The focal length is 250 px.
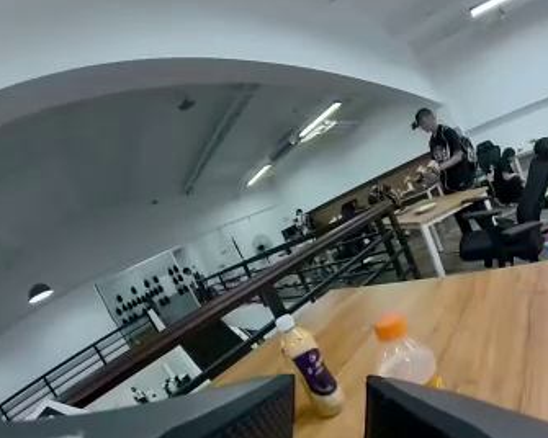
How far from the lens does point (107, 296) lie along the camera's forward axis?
7.065 m

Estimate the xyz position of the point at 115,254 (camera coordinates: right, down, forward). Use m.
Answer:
(-4.210, 0.787, 6.182)

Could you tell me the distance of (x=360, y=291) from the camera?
984 mm

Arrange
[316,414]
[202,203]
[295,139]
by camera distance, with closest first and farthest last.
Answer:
[316,414] → [295,139] → [202,203]

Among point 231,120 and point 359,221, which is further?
point 231,120

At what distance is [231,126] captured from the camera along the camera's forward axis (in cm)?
501.2

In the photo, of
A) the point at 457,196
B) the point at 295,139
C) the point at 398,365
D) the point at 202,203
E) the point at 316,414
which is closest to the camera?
the point at 398,365

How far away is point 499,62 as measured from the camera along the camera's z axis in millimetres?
3300

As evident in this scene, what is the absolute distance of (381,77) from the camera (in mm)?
2632

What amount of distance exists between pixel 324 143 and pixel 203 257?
4465 mm

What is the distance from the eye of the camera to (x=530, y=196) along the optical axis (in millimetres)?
1169

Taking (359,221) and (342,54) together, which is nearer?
(359,221)

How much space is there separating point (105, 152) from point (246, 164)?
11.722ft

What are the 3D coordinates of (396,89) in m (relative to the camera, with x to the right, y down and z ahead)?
(1.459, -1.704, 2.778)

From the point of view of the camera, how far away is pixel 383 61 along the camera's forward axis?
2881mm

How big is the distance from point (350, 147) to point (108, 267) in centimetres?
703.2

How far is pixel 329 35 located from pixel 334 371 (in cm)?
288.4

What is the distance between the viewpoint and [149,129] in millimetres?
4187

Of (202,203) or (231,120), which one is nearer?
(231,120)

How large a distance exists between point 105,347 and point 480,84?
10.441 meters

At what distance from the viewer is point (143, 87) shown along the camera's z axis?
4.327 ft

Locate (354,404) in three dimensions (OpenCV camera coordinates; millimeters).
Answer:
(145, 361, 381)

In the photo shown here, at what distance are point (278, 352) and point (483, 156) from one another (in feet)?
18.460
